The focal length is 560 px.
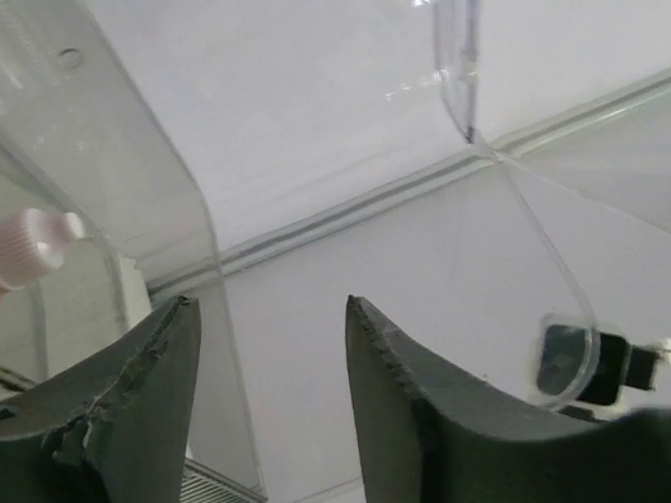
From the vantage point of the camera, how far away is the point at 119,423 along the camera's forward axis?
7.2 centimetres

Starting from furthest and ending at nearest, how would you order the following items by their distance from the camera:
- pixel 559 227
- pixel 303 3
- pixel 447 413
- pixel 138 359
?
1. pixel 559 227
2. pixel 303 3
3. pixel 138 359
4. pixel 447 413

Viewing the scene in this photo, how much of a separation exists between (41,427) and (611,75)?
829 millimetres

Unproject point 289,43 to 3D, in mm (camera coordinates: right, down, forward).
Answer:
(-37, -166, 438)

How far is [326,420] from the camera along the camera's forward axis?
692 millimetres

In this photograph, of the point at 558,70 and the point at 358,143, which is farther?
the point at 558,70

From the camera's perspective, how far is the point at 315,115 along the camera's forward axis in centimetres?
53.8

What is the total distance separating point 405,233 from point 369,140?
18.3cm

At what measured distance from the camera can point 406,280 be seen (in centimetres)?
74.0

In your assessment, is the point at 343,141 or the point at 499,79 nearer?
the point at 343,141

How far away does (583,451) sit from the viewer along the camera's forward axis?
0.042 m

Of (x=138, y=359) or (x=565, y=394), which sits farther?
(x=565, y=394)

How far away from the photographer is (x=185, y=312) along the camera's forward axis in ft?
0.409

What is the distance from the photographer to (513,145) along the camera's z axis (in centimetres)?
77.7

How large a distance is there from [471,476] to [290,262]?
712mm

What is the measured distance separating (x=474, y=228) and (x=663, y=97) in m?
0.316

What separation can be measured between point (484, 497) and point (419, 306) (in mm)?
680

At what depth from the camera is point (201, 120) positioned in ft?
1.595

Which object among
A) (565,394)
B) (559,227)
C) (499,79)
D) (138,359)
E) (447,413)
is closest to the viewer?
(447,413)

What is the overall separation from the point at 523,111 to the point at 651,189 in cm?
18.7

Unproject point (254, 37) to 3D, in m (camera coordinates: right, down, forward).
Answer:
(-0.063, -0.165, 0.419)

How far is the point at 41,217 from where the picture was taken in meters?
0.119

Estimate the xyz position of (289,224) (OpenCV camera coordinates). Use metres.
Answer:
(-0.062, -0.035, 0.729)
